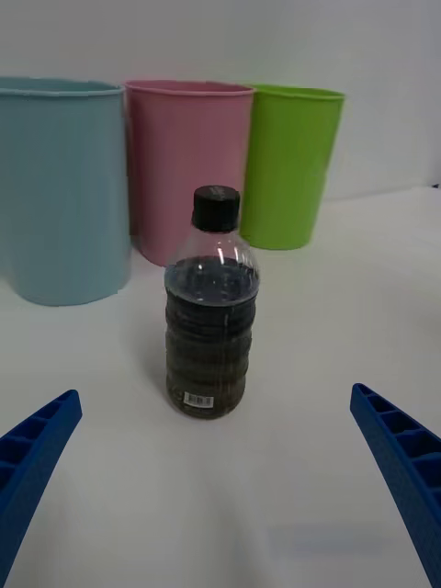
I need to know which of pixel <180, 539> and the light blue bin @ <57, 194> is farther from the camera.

The light blue bin @ <57, 194>

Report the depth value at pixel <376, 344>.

39.7 centimeters

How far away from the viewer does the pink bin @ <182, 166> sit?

42.8 centimeters

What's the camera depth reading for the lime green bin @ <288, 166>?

50.6 centimeters

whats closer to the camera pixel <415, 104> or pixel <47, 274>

Pixel <47, 274>

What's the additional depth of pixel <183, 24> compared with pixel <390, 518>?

24.4 centimeters

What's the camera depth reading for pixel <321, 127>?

48.2 centimeters

